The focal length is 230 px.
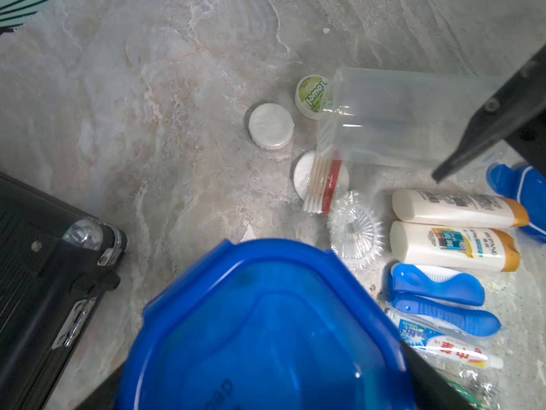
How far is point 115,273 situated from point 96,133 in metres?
0.127

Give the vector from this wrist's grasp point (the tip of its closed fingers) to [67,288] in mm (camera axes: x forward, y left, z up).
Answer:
(50, 131, 2)

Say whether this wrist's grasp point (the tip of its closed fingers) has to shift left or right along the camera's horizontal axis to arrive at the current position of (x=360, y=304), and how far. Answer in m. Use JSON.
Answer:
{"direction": "right", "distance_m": 0.027}

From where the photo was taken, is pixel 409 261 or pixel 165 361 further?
pixel 409 261

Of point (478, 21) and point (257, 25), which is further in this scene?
point (478, 21)

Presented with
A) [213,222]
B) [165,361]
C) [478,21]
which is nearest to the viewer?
[165,361]

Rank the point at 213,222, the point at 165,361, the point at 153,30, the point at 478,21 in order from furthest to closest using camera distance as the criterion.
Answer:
the point at 478,21
the point at 153,30
the point at 213,222
the point at 165,361

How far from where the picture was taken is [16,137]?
21.1 cm

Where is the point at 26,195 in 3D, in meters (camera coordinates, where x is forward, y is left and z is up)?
(0.150, 0.165, 0.006)

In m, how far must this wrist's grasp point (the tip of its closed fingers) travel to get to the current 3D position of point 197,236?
0.142

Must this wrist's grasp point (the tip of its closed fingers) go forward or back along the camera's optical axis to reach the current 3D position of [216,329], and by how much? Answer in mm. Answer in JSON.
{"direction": "back", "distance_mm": 31}

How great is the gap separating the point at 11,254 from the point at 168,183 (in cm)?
11.2

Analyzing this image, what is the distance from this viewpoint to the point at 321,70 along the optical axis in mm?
267

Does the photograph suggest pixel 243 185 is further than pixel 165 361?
Yes

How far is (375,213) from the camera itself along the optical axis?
24.3 centimetres

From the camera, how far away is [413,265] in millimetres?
234

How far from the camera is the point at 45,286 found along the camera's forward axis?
0.450 feet

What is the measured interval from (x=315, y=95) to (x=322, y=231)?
0.137m

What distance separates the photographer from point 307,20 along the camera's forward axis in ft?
0.909

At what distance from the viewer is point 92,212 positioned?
207mm

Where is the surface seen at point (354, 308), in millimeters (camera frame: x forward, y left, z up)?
(67, -24, -28)

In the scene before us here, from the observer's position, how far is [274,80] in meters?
0.256

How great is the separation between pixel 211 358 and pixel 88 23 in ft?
1.094

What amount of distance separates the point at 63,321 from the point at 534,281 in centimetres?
43.5

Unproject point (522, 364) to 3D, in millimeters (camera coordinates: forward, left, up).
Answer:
(232, -251, -150)

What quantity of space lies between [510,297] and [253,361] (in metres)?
0.319

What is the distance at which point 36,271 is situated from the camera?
0.448ft
